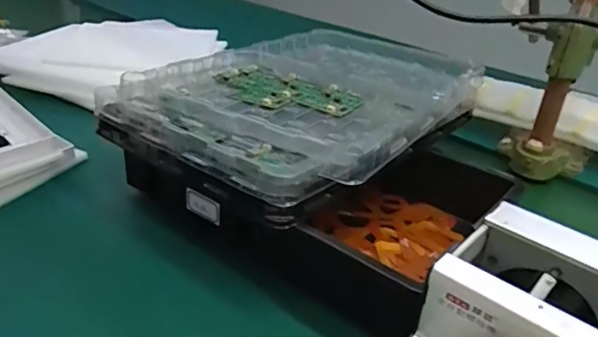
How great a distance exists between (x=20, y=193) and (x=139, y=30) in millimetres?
791

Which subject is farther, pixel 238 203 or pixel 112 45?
pixel 112 45

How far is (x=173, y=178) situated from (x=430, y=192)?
0.361m

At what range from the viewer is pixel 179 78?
0.713 m

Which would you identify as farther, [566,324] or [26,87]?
[26,87]

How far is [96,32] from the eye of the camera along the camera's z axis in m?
1.353

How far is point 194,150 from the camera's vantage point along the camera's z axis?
0.537 m

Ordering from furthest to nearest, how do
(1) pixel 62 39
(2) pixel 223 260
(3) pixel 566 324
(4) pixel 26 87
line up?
(1) pixel 62 39
(4) pixel 26 87
(2) pixel 223 260
(3) pixel 566 324

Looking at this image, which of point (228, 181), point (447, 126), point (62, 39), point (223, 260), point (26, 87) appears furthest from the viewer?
point (62, 39)

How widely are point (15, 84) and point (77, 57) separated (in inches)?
12.69

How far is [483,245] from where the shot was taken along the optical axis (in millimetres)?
420

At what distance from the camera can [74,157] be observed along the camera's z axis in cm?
76.0

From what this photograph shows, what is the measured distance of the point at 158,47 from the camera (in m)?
1.301

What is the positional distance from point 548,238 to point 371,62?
558mm

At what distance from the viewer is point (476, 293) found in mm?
343

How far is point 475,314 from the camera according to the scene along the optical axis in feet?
1.125

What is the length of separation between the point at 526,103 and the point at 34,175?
751 mm

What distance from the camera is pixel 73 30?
1.335 metres

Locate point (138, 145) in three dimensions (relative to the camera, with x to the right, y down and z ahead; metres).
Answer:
(-0.183, -0.026, 0.587)

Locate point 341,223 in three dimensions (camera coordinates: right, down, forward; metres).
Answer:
(0.053, 0.069, 0.645)

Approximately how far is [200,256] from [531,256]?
1.260ft

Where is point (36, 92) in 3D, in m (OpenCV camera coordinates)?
(-0.522, -0.151, 1.026)

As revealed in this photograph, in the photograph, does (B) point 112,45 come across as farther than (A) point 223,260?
Yes
